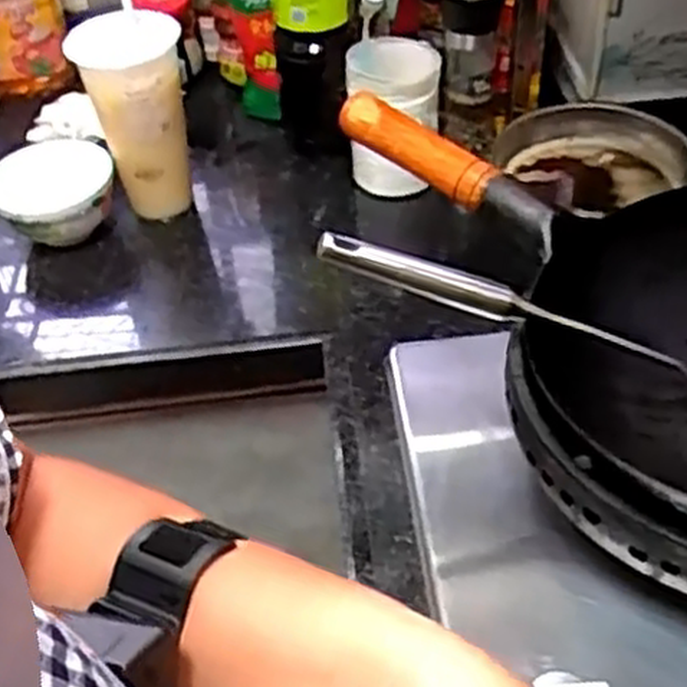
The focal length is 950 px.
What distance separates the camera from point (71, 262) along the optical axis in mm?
885

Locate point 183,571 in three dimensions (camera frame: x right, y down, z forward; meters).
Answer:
(-0.060, 0.086, 0.362)

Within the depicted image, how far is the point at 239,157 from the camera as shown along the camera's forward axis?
3.425 feet

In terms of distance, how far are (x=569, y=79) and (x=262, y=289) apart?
0.597 metres

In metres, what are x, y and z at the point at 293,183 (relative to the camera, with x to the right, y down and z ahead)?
(-0.050, -0.161, 0.959)

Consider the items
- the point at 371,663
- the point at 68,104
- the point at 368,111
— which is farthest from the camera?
the point at 68,104

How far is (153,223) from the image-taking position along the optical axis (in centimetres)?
90.4

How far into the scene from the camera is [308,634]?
343mm

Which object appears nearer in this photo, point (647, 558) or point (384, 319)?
point (647, 558)

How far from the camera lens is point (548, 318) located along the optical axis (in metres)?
0.585

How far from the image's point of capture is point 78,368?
2.612 feet

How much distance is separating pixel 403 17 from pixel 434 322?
0.447 metres

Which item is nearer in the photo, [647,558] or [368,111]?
[647,558]

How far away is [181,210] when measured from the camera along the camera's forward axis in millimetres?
913

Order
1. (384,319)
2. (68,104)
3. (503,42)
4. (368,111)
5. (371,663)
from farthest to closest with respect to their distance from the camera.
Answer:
(68,104), (503,42), (384,319), (368,111), (371,663)

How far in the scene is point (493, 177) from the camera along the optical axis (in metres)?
0.649

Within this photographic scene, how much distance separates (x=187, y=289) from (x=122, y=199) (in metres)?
0.118

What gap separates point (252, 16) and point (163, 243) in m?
0.250

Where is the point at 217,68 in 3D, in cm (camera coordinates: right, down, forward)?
(-14.3, -31.3, 108.2)

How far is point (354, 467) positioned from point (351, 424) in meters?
0.042

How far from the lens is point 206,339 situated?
809 mm

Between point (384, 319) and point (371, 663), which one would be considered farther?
point (384, 319)

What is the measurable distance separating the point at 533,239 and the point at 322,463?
1.132 ft
